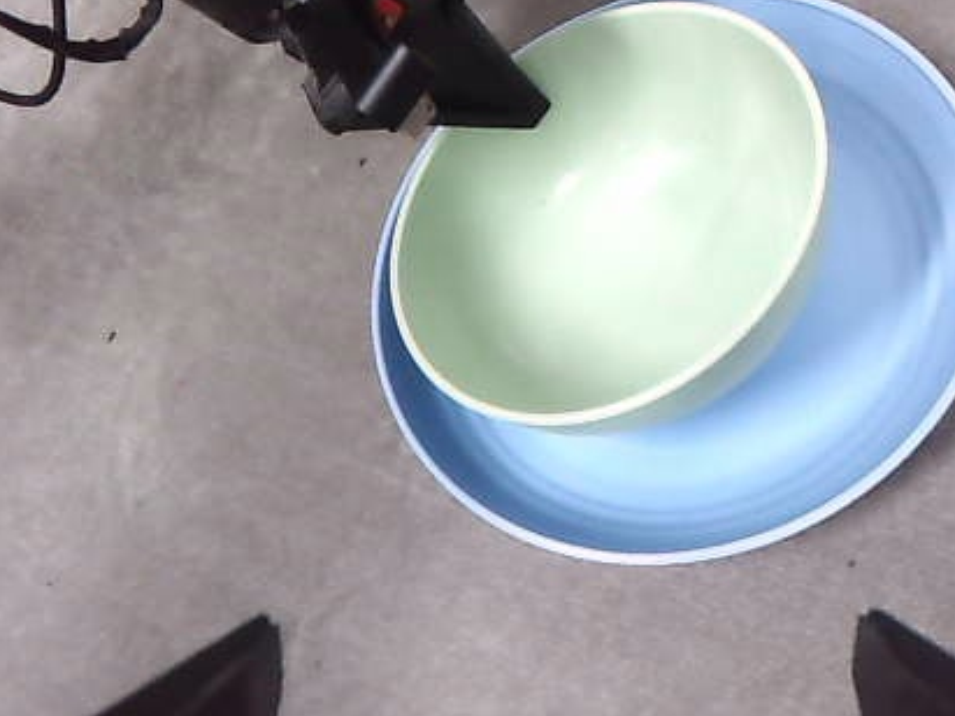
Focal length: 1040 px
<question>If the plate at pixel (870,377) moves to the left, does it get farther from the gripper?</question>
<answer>no</answer>
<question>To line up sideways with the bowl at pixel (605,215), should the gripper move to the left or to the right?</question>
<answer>right</answer>
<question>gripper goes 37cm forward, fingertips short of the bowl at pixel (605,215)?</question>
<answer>no</answer>
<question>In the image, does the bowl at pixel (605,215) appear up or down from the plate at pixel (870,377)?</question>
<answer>up</answer>
